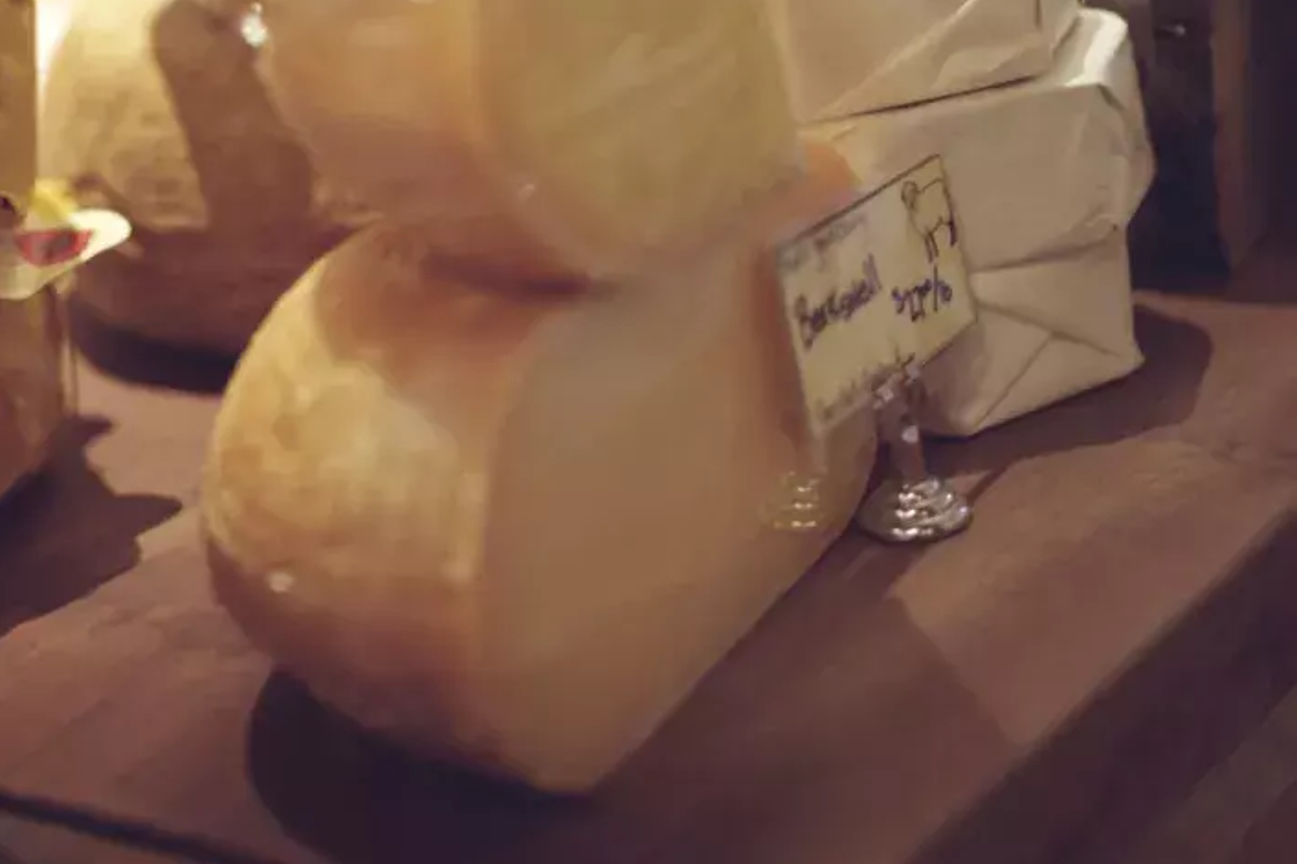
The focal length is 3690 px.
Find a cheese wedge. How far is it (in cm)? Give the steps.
Pixel: (518, 501)
Opposite edges: (208, 520), (868, 472)
Apparent size = √((868 - 208)² + (520 - 472)²) = 662 px
Actual size ≈ 15.0 cm
Depth = focal length · actual size / apparent size = 3690 · 15.0 / 662 = 83.6 cm
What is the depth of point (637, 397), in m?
0.842
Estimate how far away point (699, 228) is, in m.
0.851
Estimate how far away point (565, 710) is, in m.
0.825
